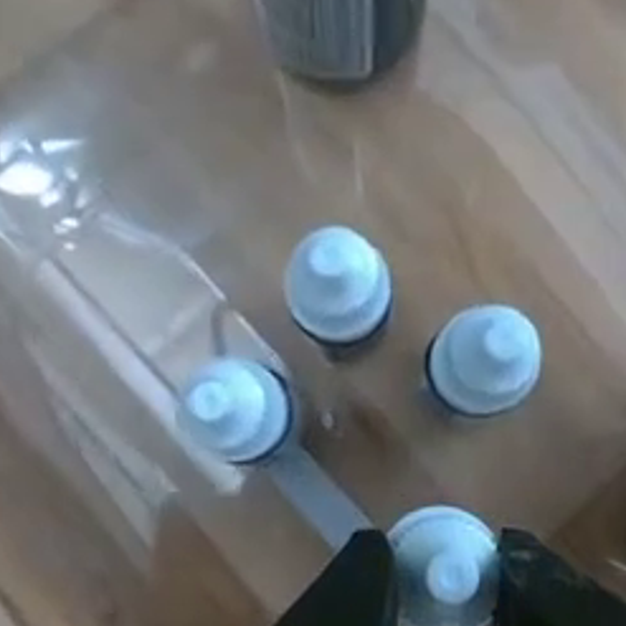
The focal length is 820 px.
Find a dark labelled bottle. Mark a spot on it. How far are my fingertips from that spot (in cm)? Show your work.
Where the fingertips would meet: at (449, 561), depth ≈ 10.9 cm
Dark labelled bottle: at (343, 11), depth ≈ 14.3 cm
Ahead = object depth - fingertip depth = 14.3 - 10.9 = 3.4 cm
Right of the fingertips ≈ -1.5 cm
Down from the fingertips ≈ -9.0 cm
Total distance = √(ahead² + right² + down²) = √(3.4² + (-1.5)² + (-9.0)²) = 9.7 cm
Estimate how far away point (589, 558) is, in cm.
17.2
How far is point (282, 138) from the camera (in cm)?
17.7
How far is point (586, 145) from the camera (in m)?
0.18
